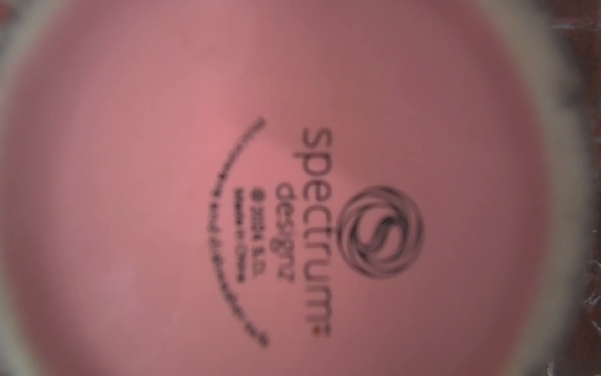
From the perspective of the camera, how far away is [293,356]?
5.7 centimetres

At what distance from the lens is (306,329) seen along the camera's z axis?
46 millimetres

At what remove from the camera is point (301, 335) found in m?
0.05
